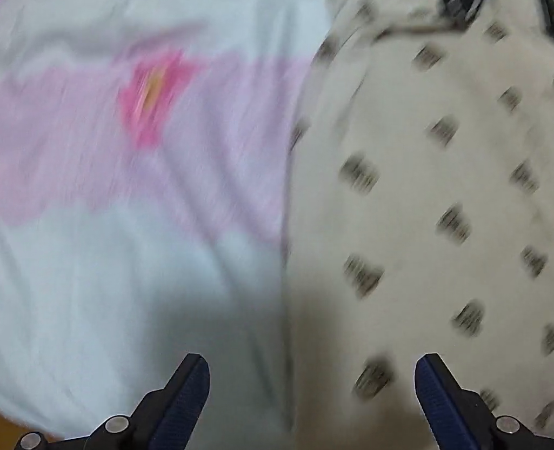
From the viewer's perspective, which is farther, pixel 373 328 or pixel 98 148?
pixel 98 148

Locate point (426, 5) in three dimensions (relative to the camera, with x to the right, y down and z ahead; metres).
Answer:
(0.094, -0.154, 0.173)

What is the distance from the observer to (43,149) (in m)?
0.176

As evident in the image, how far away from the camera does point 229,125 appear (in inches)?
6.61

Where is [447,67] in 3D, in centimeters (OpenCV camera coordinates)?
(10.1, -10.2, 17.1)

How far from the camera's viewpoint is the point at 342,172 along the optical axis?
16.3cm

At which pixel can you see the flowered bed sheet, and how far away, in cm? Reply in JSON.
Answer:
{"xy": [73, 229], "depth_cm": 16.4}

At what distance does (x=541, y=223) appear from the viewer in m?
0.159

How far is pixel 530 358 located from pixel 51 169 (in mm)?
310

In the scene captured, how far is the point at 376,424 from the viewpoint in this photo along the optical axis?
0.427ft

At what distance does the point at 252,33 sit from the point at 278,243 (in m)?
0.130

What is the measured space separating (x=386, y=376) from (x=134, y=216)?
0.148 meters

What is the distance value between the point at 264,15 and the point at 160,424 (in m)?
0.212

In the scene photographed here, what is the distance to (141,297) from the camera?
15.4 centimetres

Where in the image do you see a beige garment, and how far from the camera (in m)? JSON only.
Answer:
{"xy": [478, 186], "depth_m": 0.163}

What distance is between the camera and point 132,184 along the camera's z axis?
167mm

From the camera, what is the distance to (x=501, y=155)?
6.51 inches
